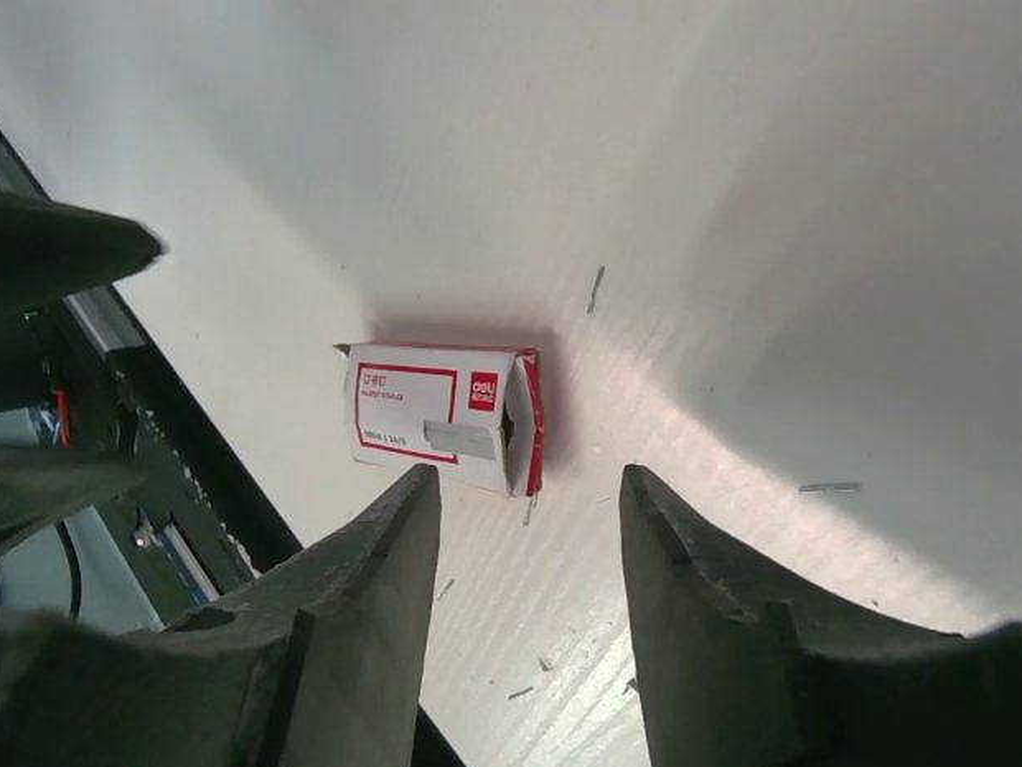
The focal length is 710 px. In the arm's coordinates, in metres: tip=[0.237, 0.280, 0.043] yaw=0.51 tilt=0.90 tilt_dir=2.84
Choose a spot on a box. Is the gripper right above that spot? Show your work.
Box: at (440, 399)
Going straight down, the gripper lands at: (627, 432)
Gap right in the picture: about -0.050 m
Gap up in the picture: about 0.003 m
Picture right, in the arm's axes = (cos(yaw), sin(yaw)) = (cos(0.51), sin(0.51)) = (0.873, 0.488)
Picture up, in the arm's axes = (-sin(yaw), cos(yaw)) = (-0.488, 0.873)
Move = gap right * picture right + gap up * picture up = -0.050 * (0.873, 0.488) + 0.003 * (-0.488, 0.873) = (-0.045, -0.022) m
Goal = tip + move = (0.237, 0.280) + (-0.045, -0.022) = (0.192, 0.258) m
Length of the move = sqrt((-0.045)^2 + (-0.022)^2) = 0.050 m
Lined up (within 0.02 m)? 0.050 >= 0.02, so no
